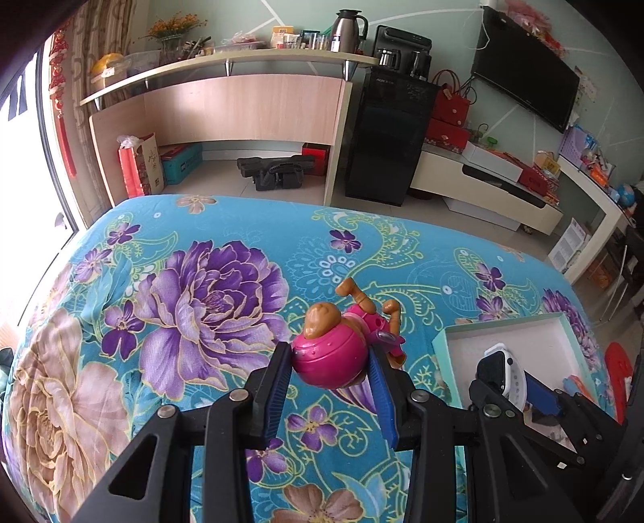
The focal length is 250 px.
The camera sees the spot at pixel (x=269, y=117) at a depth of 108 centimeters.
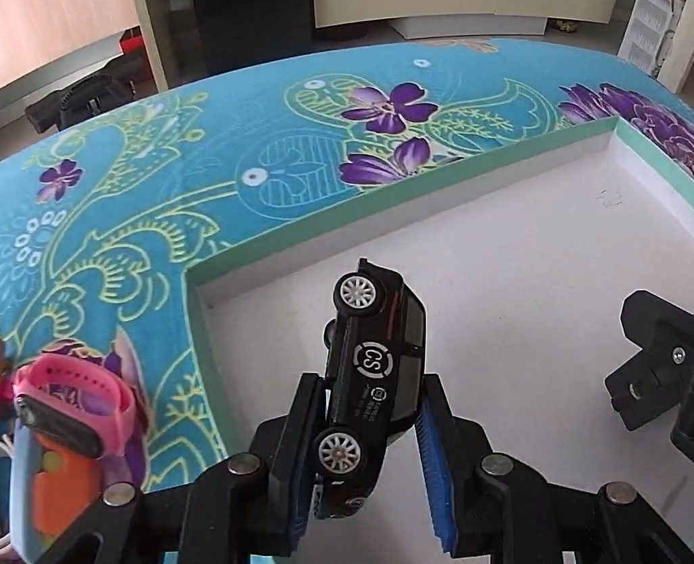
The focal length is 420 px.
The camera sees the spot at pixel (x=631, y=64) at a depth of 35 centimeters.
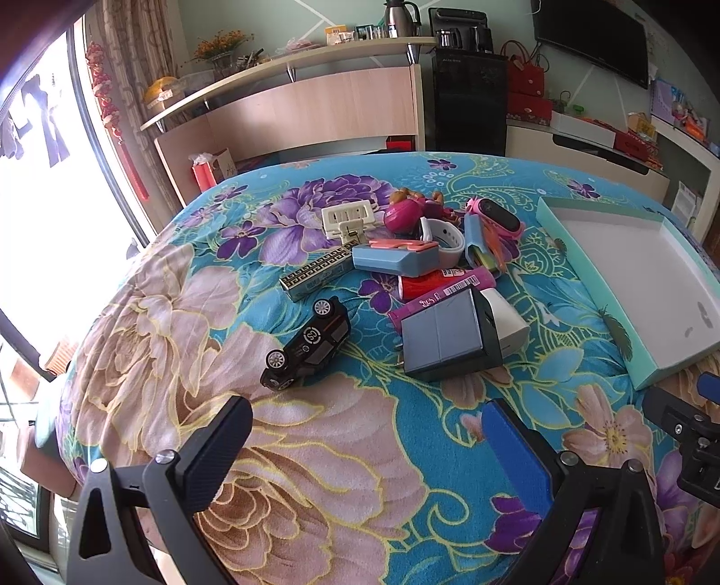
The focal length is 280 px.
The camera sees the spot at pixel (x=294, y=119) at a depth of 119 centimeters.
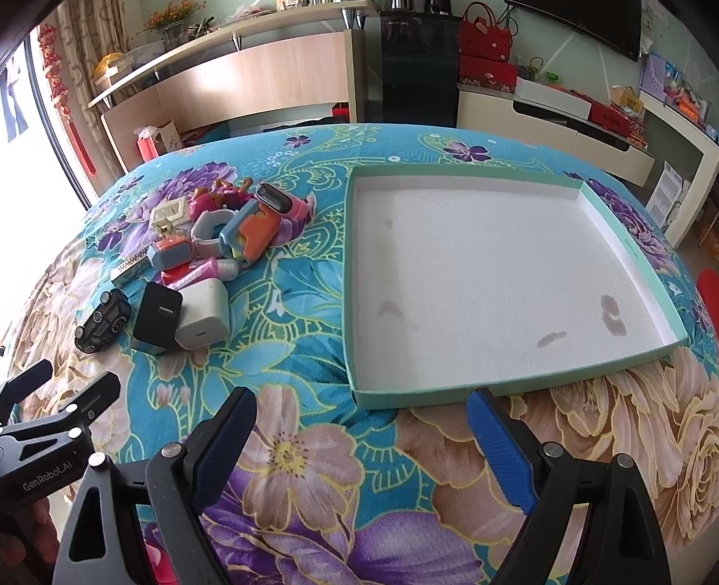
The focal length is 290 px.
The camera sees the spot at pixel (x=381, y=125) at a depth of 41 centimeters.
